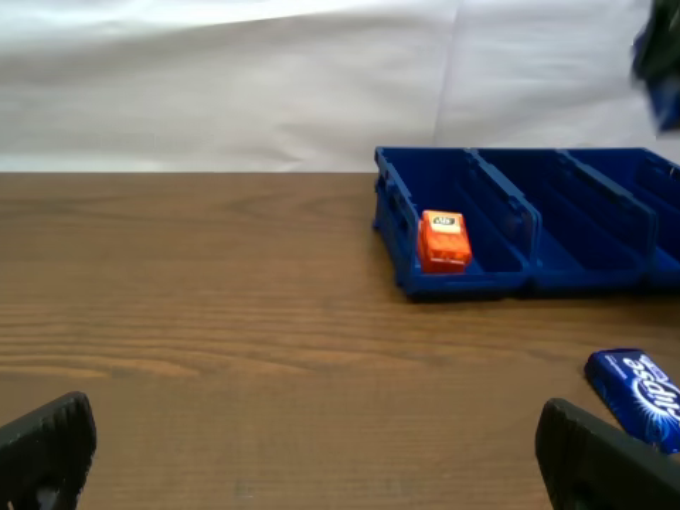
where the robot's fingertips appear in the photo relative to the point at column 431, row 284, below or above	below
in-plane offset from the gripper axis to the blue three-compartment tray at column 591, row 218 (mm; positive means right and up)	244, -85
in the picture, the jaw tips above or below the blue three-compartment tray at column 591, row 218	below
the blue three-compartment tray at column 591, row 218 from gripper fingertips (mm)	428
